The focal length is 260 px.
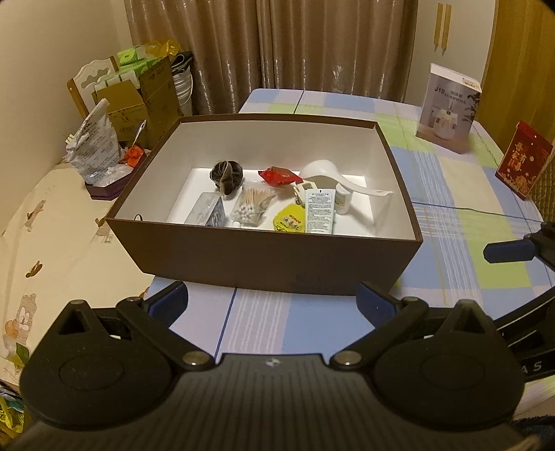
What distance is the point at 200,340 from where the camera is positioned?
277 millimetres

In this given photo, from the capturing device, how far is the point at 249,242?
0.253 meters

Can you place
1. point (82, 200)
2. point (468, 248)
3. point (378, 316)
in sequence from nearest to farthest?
point (378, 316) → point (468, 248) → point (82, 200)

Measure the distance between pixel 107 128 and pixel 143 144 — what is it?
20.9cm

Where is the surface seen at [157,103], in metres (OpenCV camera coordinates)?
(-0.548, -0.555, 1.043)

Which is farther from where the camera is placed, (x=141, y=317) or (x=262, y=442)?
(x=141, y=317)

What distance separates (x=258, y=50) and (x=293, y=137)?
1282mm

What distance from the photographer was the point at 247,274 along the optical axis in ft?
0.979

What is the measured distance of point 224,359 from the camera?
0.061 m

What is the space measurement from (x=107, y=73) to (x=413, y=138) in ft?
4.792

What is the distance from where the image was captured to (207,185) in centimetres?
46.0

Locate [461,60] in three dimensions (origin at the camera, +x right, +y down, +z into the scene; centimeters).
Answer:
(73.5, -63.1, 65.8)

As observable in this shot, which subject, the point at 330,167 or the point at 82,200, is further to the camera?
the point at 82,200

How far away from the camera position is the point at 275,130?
41.6cm

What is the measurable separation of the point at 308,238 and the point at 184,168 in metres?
0.318

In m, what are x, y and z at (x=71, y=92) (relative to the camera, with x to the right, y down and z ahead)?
(-0.961, -0.617, 0.829)

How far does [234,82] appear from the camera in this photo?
1499 mm

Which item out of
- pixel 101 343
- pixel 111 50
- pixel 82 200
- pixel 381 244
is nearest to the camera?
pixel 101 343

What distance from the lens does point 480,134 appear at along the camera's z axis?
60.0 centimetres

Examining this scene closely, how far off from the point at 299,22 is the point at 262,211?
4.646 ft

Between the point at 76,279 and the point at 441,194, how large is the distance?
1011mm

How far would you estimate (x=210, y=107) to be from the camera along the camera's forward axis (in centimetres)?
166.2
